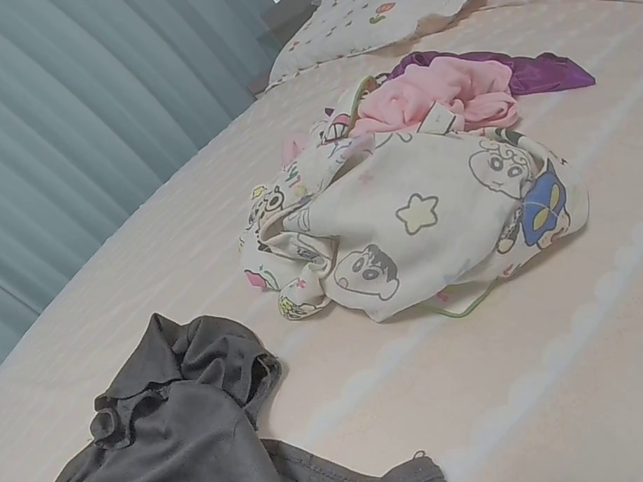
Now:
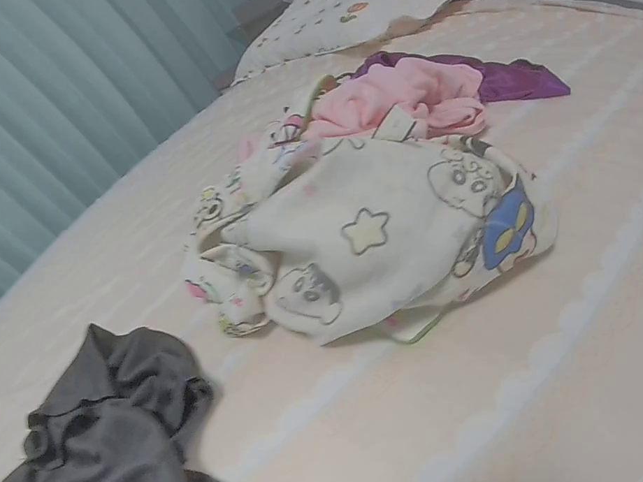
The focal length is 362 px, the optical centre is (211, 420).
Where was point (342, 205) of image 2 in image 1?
[395, 192]
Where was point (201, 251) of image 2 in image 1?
[263, 240]
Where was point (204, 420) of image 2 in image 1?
[272, 394]
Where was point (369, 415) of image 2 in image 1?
[428, 380]
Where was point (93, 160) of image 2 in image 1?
[134, 167]
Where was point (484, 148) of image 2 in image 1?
[517, 137]
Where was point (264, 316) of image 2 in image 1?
[324, 297]
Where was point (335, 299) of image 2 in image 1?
[392, 276]
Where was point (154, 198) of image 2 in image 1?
[201, 199]
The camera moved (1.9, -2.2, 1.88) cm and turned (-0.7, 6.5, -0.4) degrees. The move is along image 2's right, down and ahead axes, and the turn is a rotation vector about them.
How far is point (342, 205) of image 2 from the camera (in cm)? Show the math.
Match in image 1: (395, 192)
Lens distortion: too large to triangulate
Depth: about 15.5 cm
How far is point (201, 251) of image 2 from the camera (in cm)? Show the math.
Match in image 1: (263, 240)
Lens distortion: too large to triangulate
Depth: about 22.6 cm
